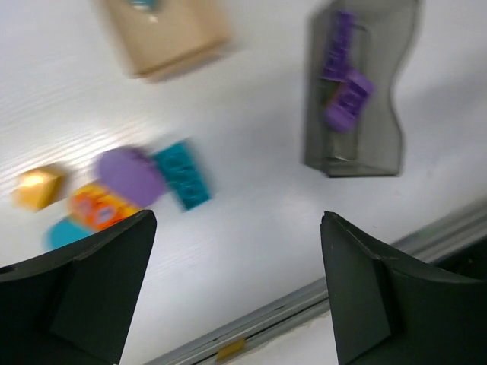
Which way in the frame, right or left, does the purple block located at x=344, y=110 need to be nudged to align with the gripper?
Left.
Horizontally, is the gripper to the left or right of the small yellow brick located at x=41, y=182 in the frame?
Right.
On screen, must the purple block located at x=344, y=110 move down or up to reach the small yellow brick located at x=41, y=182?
Down.
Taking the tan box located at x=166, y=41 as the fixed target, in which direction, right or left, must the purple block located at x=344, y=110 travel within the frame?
Left.
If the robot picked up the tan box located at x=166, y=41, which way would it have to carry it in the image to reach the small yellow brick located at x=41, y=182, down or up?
Down.
